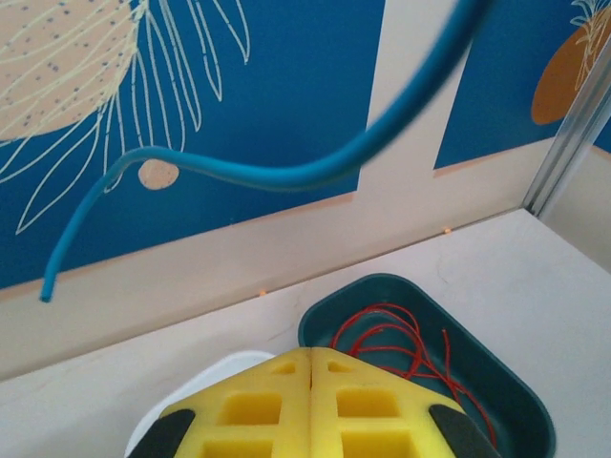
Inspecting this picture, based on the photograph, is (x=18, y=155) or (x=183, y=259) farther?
(x=183, y=259)

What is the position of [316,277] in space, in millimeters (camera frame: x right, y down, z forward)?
(15, 70, 542)

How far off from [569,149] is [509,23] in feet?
0.968

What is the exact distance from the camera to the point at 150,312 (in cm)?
45.9

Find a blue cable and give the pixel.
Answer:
[287, 176]

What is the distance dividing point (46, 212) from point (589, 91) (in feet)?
2.339

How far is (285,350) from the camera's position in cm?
45.6

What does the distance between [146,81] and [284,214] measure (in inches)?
8.38

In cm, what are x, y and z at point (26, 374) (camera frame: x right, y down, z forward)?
(-32.2, 16.8, 42.8)

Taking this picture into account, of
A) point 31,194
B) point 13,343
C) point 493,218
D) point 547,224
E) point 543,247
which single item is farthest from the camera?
point 547,224

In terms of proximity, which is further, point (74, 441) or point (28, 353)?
point (28, 353)

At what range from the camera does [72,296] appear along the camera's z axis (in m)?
0.393

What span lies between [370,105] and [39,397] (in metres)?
0.480

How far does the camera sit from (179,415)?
0.062 meters

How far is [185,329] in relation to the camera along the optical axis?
1.546 ft

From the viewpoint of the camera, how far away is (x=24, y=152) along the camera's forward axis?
0.288 meters

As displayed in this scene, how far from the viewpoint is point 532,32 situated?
0.438 m

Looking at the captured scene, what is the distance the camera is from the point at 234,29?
29.7 centimetres
